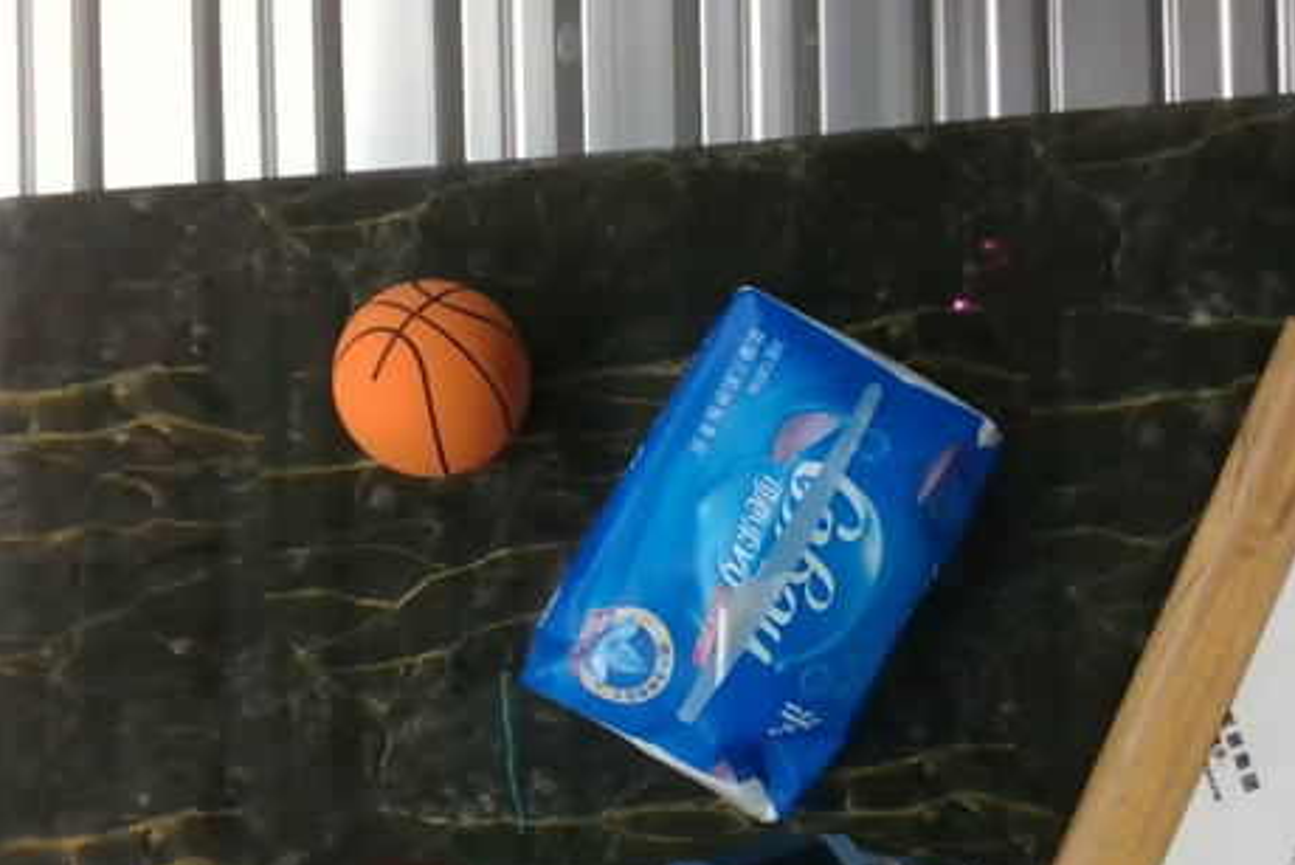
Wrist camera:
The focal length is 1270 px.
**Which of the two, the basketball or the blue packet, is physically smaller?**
basketball

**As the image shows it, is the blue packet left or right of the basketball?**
right

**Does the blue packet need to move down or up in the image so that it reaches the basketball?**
up

